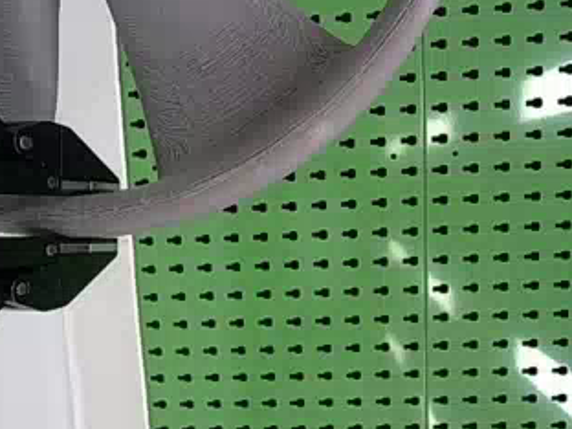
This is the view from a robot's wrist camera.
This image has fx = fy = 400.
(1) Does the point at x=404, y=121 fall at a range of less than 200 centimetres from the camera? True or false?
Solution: true
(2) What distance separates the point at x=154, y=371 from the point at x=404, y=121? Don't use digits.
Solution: sixty-one centimetres
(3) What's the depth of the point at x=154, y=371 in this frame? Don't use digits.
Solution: seventy centimetres
